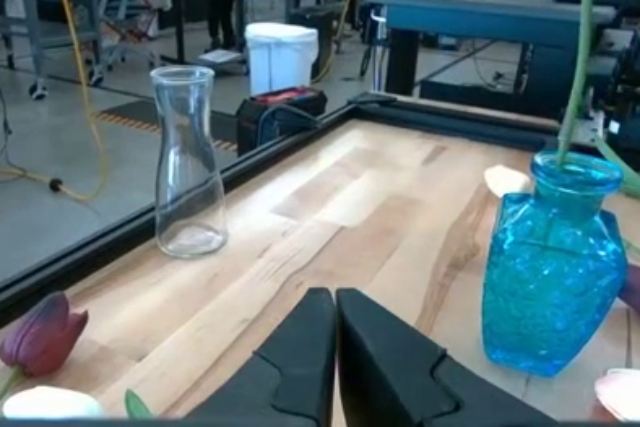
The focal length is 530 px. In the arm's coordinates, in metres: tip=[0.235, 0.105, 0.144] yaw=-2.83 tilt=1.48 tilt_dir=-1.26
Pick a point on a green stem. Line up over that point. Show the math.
Green stem: at (13, 377)
Going straight down, the gripper lands: below the image
Offset right in the image: about -0.162 m
Offset up in the image: about 0.138 m
Image right, in the arm's axes = (cos(yaw), sin(yaw)) = (cos(-2.83), sin(-2.83)) = (-0.952, -0.307)
Image up, in the arm's axes = (-sin(yaw), cos(yaw)) = (0.307, -0.952)
Move = offset right * image right + offset up * image up = -0.162 * (-0.952, -0.307) + 0.138 * (0.307, -0.952) = (0.197, -0.082) m
Goal = tip + move = (0.235, 0.105) + (0.197, -0.082) = (0.432, 0.023) m
Length of the move = sqrt(0.197^2 + (-0.082)^2) = 0.213 m
Lined up before moving (within 0.02 m)? 0.213 >= 0.02, so no
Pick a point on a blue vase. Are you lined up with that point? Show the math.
Blue vase: at (554, 275)
Going straight down, the gripper lands: below the image
Offset right in the image: about 0.138 m
Offset up in the image: about 0.154 m
Image right, in the arm's axes = (cos(yaw), sin(yaw)) = (cos(-2.83), sin(-2.83)) = (-0.952, -0.307)
Image up, in the arm's axes = (-sin(yaw), cos(yaw)) = (0.307, -0.952)
Move = offset right * image right + offset up * image up = 0.138 * (-0.952, -0.307) + 0.154 * (0.307, -0.952) = (-0.084, -0.189) m
Goal = tip + move = (0.235, 0.105) + (-0.084, -0.189) = (0.151, -0.084) m
Length of the move = sqrt((-0.084)^2 + (-0.189)^2) = 0.207 m
Lined up (within 0.02 m)? 0.207 >= 0.02, so no
